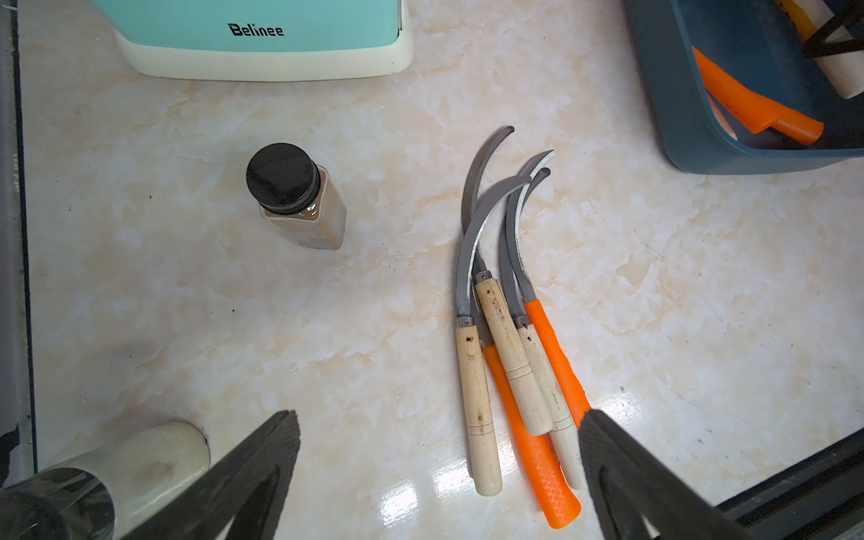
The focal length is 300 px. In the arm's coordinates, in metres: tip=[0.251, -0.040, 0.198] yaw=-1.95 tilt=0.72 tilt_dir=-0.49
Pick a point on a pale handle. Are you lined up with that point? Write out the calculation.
Pale handle: at (475, 390)
Spot straight below the gripper: (417, 370)
Error right in the image ≈ 0.049 m
Error up in the image ≈ -0.014 m
Image right, in the arm's axes = (cos(yaw), sin(yaw)) = (cos(-1.95), sin(-1.95)) = (-0.370, -0.929)
Image up, in the arm's axes = (-sin(yaw), cos(yaw)) = (0.929, -0.370)
Move = error right × image right + error up × image up = 0.049 × (-0.370, -0.929) + (-0.014) × (0.929, -0.370) = (-0.031, -0.040) m
Goal = tip + move = (0.251, -0.040) + (-0.031, -0.040) = (0.220, -0.080) m
Length of the move = √((-0.031)² + (-0.040)²) = 0.051 m
Lined up (within 0.02 m)? 0.051 ≥ 0.02, so no
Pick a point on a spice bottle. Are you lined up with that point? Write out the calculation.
Spice bottle: at (292, 188)
Spot straight below the gripper: (417, 370)
Error right in the image ≈ -0.084 m
Error up in the image ≈ 0.113 m
Image right, in the arm's axes = (cos(yaw), sin(yaw)) = (cos(-1.95), sin(-1.95)) = (-0.370, -0.929)
Image up, in the arm's axes = (-sin(yaw), cos(yaw)) = (0.929, -0.370)
Move = error right × image right + error up × image up = -0.084 × (-0.370, -0.929) + 0.113 × (0.929, -0.370) = (0.136, 0.036) m
Goal = tip + move = (0.251, -0.040) + (0.136, 0.036) = (0.387, -0.004) m
Length of the move = √(0.136² + 0.036²) = 0.141 m
Lined up (within 0.02 m)? 0.141 ≥ 0.02, so no
